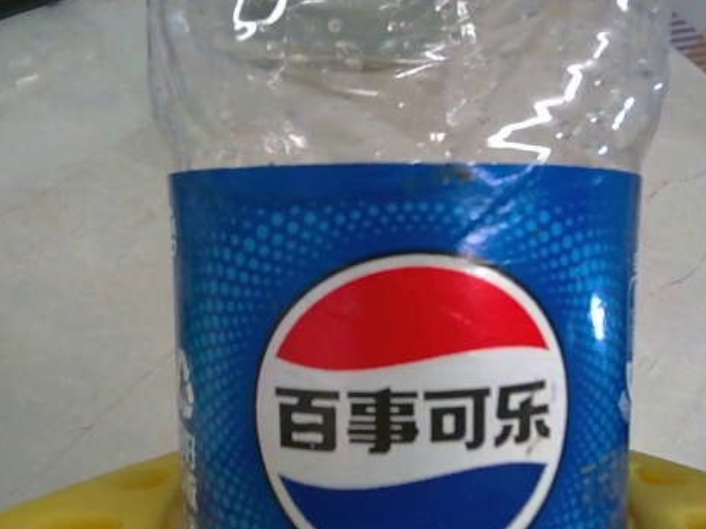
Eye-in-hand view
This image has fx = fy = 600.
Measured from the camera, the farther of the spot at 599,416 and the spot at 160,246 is the spot at 160,246.
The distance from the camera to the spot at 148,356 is 30.3cm.
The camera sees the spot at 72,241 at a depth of 32.8cm.
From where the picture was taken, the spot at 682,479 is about 7.6cm away.
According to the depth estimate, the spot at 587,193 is 5.8cm from the camera.
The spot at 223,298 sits 6.1cm from the camera.
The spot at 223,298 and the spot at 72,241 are 29.9cm apart.
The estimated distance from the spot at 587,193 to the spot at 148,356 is 27.9cm.
